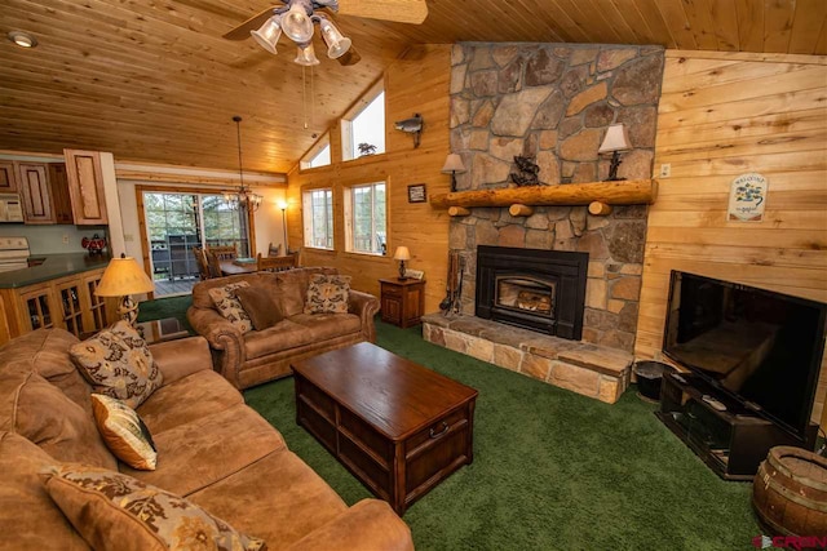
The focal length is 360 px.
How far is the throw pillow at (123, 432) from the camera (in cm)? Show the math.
Edge pixels: (105, 394), (143, 470)
True size: about 32.8 cm
Size in pixels = sqrt((143 - 105)^2 + (470 - 394)^2) = 85 px
Distance = focal length * true size / size in pixels = 360 * 32.8 / 85 = 138.9 cm
